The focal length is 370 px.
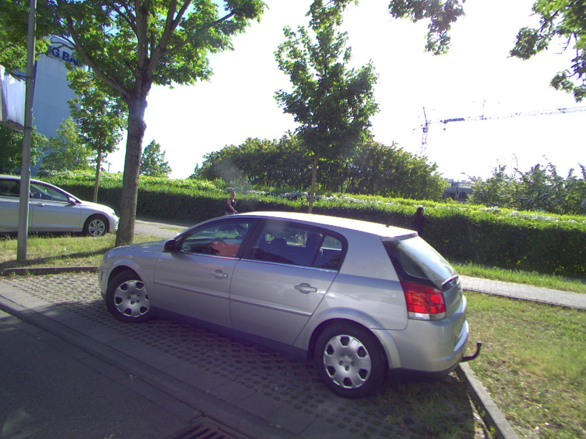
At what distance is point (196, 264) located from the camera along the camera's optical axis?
3.96 meters

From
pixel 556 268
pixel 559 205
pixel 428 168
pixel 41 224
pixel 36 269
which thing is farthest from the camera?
pixel 428 168

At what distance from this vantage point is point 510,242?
11874mm

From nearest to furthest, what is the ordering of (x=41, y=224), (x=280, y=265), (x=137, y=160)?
(x=280, y=265)
(x=137, y=160)
(x=41, y=224)

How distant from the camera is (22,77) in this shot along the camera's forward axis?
21.4 ft

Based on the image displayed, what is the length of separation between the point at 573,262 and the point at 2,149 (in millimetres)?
50781

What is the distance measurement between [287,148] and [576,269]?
23.7 m

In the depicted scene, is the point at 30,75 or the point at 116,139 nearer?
the point at 30,75

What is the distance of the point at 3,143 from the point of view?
41.4 metres

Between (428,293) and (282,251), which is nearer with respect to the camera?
(428,293)

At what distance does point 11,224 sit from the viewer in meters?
8.89

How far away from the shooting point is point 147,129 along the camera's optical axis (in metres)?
8.68

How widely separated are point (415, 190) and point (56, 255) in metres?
26.8

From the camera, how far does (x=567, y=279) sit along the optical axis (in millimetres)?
9864

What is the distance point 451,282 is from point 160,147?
45225 millimetres

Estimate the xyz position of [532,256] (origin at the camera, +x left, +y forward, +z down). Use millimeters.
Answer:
(-7740, 11469, 1148)

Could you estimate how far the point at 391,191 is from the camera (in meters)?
32.9

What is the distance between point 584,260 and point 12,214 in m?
15.4

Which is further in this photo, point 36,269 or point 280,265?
point 36,269

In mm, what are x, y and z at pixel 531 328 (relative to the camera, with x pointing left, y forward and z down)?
(-3525, 5213, 1555)

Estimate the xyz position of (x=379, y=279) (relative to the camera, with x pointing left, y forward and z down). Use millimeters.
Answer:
(-734, 3106, 492)

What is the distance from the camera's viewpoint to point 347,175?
31709 mm

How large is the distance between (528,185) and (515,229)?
59.2ft
